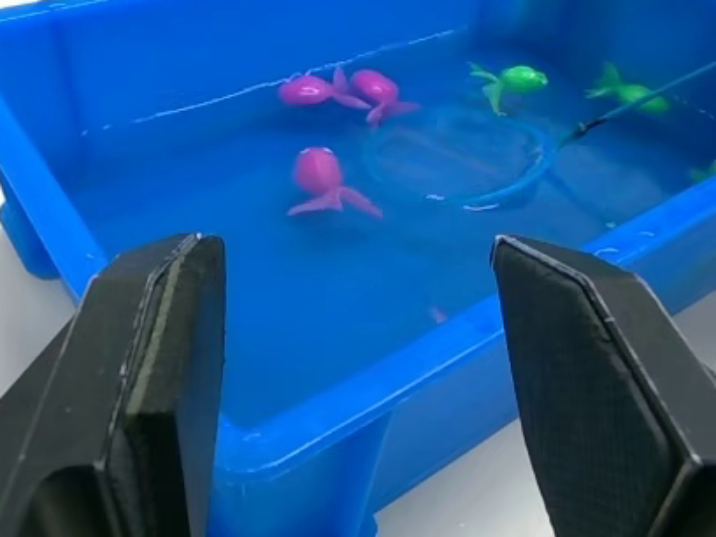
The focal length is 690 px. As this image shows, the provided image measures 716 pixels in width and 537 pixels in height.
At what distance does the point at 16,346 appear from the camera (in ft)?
0.72

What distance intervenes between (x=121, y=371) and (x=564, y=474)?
4.7cm

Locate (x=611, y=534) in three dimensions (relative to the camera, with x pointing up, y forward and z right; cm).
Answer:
(-2.5, 6.6, 2.4)

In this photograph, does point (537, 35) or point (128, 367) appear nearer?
point (128, 367)

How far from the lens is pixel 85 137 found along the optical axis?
0.26m

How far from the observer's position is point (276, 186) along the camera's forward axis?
0.855ft

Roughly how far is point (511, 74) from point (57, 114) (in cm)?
20.5

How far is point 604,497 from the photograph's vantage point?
2.62 inches

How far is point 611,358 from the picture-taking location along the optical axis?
65mm

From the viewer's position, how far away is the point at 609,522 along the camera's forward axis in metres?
0.07

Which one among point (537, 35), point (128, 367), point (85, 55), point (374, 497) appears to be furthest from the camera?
point (537, 35)

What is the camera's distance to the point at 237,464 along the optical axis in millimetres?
116

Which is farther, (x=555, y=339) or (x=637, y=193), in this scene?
(x=637, y=193)

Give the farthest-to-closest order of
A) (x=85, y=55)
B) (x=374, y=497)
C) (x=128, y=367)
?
(x=85, y=55) → (x=374, y=497) → (x=128, y=367)

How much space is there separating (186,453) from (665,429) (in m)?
0.04

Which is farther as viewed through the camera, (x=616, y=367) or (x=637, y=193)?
(x=637, y=193)

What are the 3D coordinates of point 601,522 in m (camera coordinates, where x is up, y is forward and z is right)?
(-0.025, 0.067, 0.024)

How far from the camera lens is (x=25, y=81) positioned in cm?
23.3

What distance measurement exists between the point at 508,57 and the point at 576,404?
0.31 metres

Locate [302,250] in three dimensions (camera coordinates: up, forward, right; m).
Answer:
(0.007, 0.240, -0.020)

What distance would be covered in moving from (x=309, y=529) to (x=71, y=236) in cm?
8.9

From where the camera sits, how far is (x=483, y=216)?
26.3 cm

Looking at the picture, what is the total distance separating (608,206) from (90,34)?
0.681 ft
